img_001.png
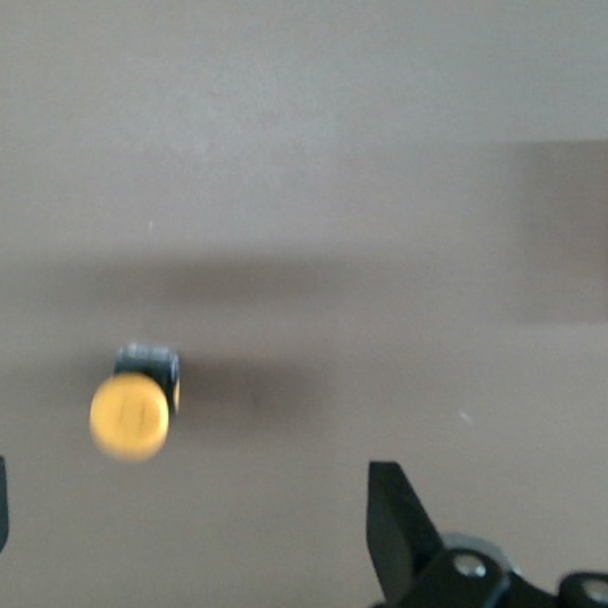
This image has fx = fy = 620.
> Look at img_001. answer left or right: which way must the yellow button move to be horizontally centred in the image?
right
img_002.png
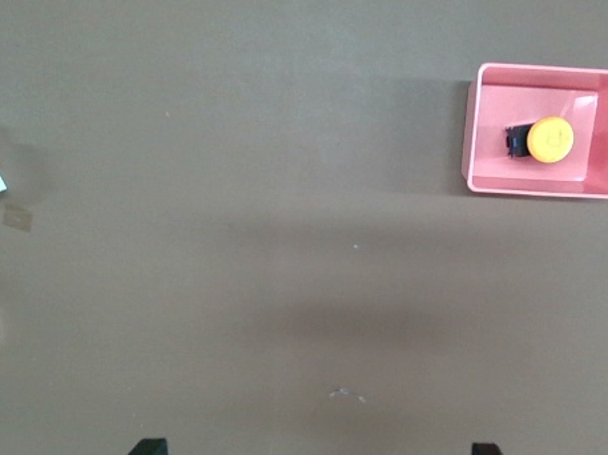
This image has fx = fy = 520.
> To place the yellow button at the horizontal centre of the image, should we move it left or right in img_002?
left
